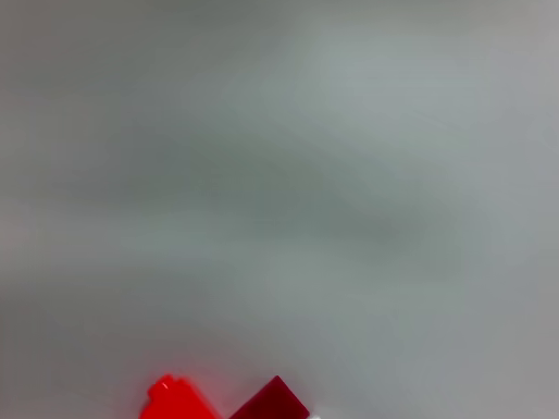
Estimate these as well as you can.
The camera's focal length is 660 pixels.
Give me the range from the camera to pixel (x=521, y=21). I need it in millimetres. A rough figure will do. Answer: 237 millimeters
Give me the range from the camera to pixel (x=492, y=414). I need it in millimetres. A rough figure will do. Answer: 205 millimeters
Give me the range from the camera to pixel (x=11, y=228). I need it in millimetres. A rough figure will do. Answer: 219 millimeters
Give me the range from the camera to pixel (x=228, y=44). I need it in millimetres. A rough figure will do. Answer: 235 millimeters
